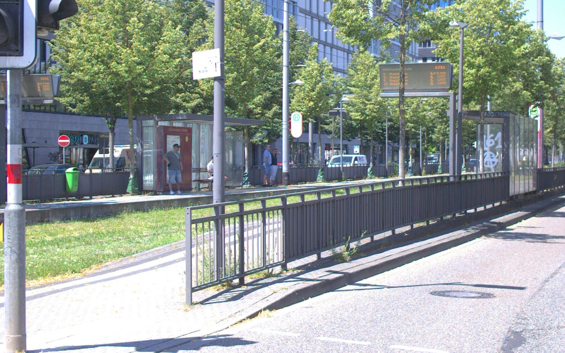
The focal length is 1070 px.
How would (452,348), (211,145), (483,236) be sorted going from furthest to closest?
(211,145) → (483,236) → (452,348)

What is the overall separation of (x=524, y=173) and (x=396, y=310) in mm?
21894

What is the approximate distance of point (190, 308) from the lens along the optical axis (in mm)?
11275

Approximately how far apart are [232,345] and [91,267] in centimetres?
595

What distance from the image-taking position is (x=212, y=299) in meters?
11.9

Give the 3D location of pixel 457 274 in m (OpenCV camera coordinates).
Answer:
(2.57, 1.43, 15.72)

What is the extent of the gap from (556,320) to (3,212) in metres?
17.8

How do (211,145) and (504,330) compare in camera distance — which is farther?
(211,145)

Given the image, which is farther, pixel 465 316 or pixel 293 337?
pixel 465 316

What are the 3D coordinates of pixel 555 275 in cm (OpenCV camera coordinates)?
(406, 147, 1599)

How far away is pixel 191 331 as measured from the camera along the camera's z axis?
9.89 meters

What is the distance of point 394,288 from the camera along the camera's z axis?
13.8m

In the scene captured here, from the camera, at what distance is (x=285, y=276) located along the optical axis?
13501mm

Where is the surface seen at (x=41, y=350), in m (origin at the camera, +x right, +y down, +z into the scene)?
(-1.97, 1.42, 8.79)

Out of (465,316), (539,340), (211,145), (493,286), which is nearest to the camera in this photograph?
(539,340)

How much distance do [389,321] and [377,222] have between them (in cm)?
557

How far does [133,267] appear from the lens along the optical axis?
1555 centimetres

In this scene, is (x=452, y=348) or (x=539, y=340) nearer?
(x=452, y=348)

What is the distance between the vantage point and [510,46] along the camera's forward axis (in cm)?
3104

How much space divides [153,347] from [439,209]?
495 inches

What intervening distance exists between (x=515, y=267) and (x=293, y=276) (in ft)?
16.7

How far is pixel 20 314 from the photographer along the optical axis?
1095 centimetres

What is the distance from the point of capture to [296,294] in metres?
12.0
